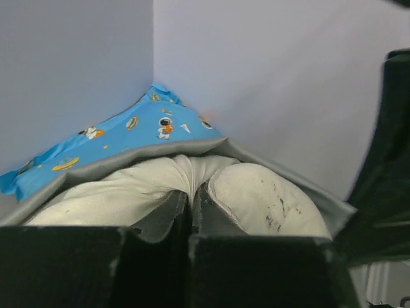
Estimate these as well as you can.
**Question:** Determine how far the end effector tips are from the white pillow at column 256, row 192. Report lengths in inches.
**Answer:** Looks like 1.9 inches.

